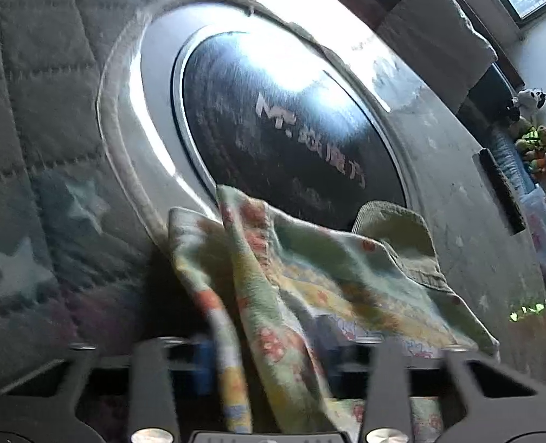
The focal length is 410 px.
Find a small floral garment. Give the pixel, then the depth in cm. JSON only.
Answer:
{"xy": [321, 279], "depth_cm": 19.8}

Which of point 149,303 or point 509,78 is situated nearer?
point 149,303

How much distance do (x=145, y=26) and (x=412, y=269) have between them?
0.253 metres

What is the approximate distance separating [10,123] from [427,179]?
39.5 centimetres

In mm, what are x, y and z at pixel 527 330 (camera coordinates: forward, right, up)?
(473, 359, -152)

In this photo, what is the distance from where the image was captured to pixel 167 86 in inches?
9.03

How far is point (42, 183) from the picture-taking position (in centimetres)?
15.0

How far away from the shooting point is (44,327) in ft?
0.417

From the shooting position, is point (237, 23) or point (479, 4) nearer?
point (237, 23)

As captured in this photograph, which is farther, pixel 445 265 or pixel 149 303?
pixel 445 265

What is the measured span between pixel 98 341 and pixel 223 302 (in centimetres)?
5.2

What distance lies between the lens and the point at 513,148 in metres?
1.877

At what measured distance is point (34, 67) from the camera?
6.57 inches

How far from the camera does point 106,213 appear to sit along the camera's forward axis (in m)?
0.165

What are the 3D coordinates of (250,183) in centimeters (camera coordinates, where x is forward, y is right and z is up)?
(24.0, -1.3, 2.2)

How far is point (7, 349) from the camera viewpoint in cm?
11.4

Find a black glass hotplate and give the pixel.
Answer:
[283, 132]

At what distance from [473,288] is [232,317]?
330mm

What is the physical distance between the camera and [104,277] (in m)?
0.152
